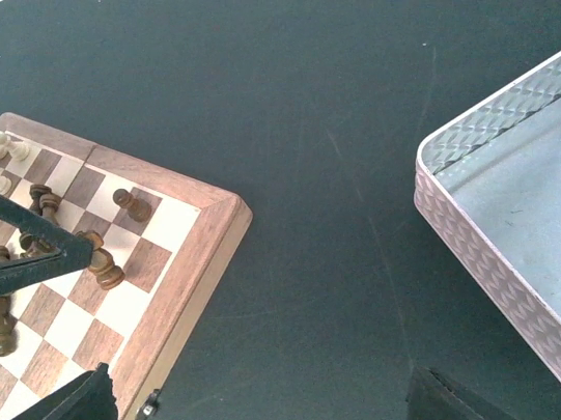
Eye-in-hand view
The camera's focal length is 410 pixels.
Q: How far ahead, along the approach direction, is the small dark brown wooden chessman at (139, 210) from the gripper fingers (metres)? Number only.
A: 0.183
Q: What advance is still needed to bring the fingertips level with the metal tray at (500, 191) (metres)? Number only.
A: 0.151
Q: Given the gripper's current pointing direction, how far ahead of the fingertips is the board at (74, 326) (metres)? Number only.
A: 0.147
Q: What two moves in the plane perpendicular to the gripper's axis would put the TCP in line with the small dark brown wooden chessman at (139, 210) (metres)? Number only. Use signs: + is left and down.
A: [+0.079, +0.023]
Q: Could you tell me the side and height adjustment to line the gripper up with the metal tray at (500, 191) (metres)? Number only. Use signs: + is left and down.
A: [-0.137, -0.002]
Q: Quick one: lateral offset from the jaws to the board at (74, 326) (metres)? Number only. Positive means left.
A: +0.122
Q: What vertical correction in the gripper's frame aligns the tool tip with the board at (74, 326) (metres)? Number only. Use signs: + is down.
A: +0.092
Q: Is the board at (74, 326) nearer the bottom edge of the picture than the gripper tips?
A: no
